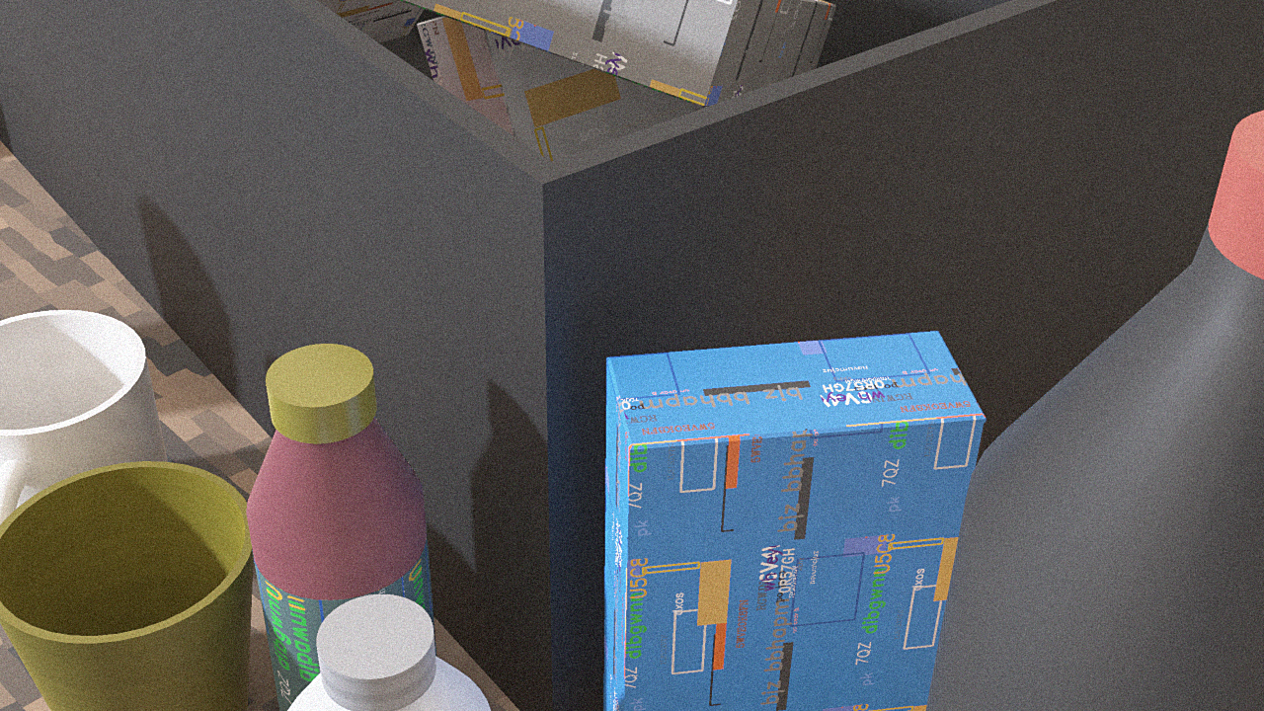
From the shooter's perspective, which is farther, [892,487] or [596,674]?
[596,674]

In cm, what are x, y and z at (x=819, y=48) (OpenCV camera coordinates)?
(9.2, -15.1, 77.5)

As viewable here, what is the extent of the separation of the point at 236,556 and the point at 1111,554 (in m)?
0.340

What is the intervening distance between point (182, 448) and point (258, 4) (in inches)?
8.77

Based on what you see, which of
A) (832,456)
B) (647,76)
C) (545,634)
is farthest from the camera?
(647,76)

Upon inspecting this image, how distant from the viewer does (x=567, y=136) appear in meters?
0.768

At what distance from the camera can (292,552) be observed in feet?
1.481

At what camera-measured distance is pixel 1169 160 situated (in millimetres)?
602

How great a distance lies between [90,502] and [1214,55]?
1.420ft

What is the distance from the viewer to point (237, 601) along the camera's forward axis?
1.607 ft

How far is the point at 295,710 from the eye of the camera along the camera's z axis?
0.424 m

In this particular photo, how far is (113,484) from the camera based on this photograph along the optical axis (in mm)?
524

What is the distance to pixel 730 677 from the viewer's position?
1.490 ft

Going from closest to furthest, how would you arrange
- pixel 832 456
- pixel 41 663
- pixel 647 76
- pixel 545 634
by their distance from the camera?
pixel 832 456, pixel 41 663, pixel 545 634, pixel 647 76

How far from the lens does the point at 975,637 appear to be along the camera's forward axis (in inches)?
11.06

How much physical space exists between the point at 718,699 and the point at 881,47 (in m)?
0.201

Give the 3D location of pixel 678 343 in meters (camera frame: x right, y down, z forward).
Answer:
(0.014, -0.004, 0.471)

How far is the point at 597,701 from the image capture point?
1.764 ft

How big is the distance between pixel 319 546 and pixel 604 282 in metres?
0.112

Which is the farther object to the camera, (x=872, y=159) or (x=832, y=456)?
(x=872, y=159)

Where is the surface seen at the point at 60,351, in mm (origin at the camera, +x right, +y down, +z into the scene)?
(-220, -2, 604)

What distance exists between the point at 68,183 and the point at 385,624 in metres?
0.462
